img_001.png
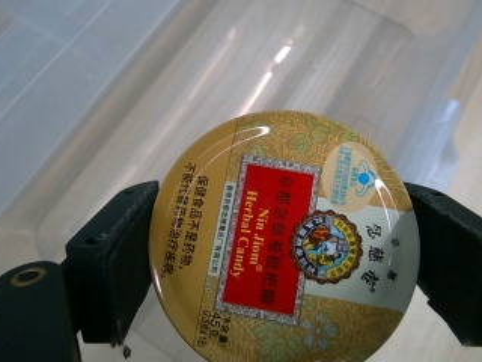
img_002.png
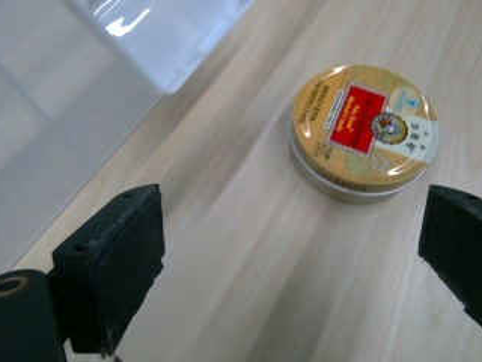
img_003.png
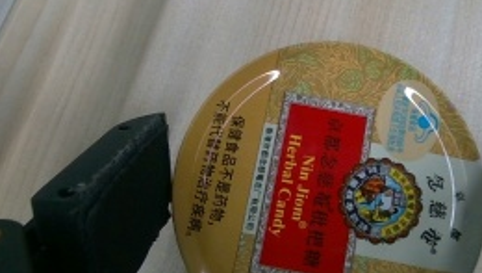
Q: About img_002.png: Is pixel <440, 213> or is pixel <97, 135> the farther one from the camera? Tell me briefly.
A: Farther: pixel <97, 135>
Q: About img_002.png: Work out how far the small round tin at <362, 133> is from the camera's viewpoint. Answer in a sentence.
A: It's roughly 148 millimetres from the lens.
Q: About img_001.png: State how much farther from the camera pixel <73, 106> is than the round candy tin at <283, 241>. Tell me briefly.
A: Around 183 millimetres deeper.
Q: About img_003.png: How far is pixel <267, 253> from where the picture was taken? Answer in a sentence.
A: I'd say 88 millimetres.
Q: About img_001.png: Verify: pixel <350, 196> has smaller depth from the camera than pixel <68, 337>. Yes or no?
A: No
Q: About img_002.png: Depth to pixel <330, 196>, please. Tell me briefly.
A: Depth: 158 millimetres.
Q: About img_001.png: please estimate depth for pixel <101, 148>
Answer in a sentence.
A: I'd estimate 251 millimetres.
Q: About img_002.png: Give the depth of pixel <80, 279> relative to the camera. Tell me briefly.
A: About 64 millimetres from the camera.
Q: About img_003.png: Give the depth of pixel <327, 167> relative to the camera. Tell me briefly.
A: Close to 89 millimetres.
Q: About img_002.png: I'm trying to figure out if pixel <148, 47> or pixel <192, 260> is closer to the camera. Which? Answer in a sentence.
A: Pixel <148, 47> is in front.
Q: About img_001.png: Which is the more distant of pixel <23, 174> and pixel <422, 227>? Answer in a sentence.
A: The more distant is pixel <23, 174>.
